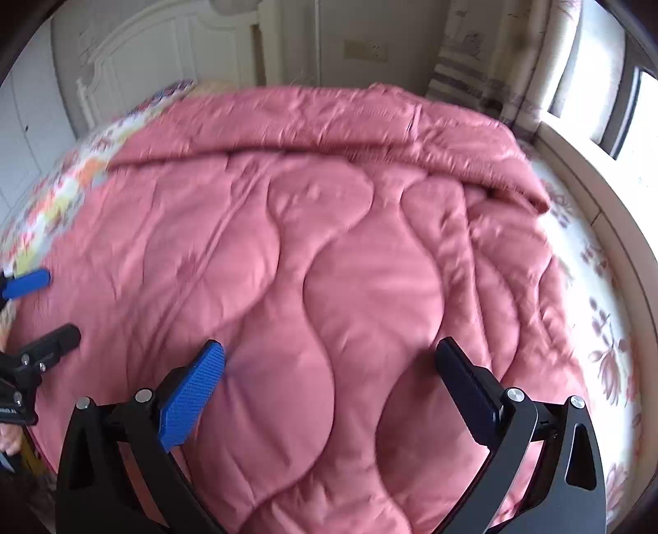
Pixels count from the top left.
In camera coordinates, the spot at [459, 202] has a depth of 0.161 m.
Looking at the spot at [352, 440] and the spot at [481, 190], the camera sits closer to the spot at [352, 440].
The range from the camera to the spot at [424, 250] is 0.136 m.
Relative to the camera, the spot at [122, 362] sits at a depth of 0.094 m.
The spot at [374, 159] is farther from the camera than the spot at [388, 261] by 0.053 m.
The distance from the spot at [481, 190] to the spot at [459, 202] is 0.035 m.
